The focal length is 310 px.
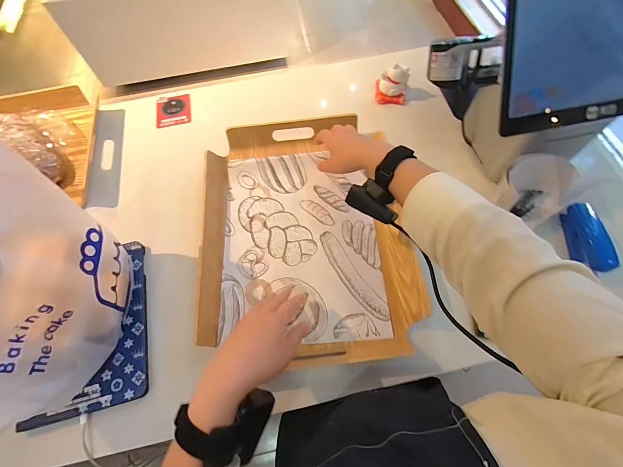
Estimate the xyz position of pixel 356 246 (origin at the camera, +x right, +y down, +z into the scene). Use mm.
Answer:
(75, 22, 512)

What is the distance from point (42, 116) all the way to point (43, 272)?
0.462m

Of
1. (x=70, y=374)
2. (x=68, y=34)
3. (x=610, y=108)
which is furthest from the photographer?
(x=68, y=34)

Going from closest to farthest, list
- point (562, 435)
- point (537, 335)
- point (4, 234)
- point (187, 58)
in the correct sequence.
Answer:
point (562, 435), point (537, 335), point (4, 234), point (187, 58)

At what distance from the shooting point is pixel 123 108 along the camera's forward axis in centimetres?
67.1

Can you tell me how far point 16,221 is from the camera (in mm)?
336

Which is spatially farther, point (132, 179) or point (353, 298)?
point (132, 179)

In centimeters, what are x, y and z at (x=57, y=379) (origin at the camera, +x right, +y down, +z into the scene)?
(-28.7, 16.5, 34.8)

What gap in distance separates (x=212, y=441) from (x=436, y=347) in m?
0.306

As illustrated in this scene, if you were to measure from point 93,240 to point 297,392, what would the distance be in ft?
1.143

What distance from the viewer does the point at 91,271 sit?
40.5cm

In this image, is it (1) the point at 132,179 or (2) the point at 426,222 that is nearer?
(2) the point at 426,222

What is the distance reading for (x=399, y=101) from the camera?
64.6 cm

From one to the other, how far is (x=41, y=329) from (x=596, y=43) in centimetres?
102.6

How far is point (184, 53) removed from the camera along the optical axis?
1.991 meters

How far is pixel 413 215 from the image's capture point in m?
0.357

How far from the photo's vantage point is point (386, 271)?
19.61 inches

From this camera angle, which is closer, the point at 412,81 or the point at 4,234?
the point at 4,234

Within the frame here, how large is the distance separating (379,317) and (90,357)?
1.286 ft

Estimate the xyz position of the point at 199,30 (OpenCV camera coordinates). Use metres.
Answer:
(-0.689, -1.244, 1.891)

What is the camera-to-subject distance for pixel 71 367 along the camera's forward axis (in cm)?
36.8

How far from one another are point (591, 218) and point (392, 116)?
1.276ft

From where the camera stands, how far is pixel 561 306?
0.756 ft
